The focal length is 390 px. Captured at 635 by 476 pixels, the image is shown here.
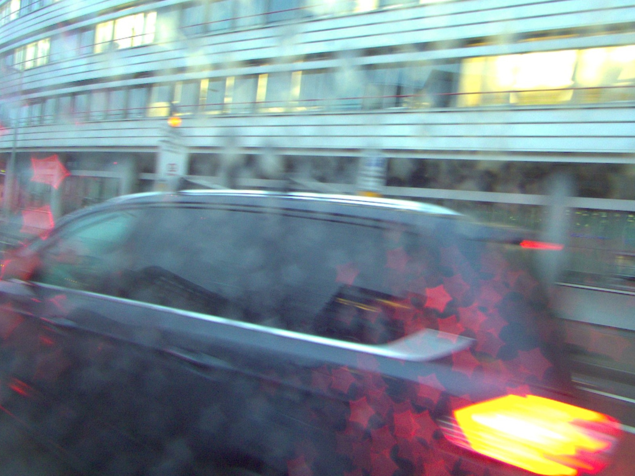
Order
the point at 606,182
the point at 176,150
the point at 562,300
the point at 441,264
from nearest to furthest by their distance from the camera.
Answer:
the point at 562,300, the point at 441,264, the point at 606,182, the point at 176,150

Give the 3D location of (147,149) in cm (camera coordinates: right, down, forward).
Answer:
(-593, -296, 1365)

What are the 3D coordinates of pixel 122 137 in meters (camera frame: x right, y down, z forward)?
(-6.68, -3.31, 13.34)

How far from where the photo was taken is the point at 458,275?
1.31 meters

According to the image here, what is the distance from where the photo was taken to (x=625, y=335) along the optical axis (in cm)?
1033

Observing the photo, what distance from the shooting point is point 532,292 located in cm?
118

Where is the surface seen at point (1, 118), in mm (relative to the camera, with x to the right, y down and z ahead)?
(-23394, -8473, 28774)

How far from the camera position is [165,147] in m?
13.8

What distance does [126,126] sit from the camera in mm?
13345

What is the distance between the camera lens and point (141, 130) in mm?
13510

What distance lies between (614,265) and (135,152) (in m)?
15.3

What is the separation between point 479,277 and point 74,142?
23.0m

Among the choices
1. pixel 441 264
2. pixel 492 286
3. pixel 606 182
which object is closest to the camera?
pixel 492 286

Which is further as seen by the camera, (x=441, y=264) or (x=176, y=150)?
(x=176, y=150)

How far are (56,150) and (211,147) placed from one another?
39.2 feet

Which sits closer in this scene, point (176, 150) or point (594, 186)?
point (594, 186)

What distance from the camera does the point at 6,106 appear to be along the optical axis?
28771 millimetres

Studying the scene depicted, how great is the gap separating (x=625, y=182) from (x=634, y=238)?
1562 mm

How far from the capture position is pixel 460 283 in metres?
1.33

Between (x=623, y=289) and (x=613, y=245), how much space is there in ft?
4.04

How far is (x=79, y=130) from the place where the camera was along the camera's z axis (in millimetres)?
19775

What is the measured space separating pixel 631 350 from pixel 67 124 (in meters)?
24.6
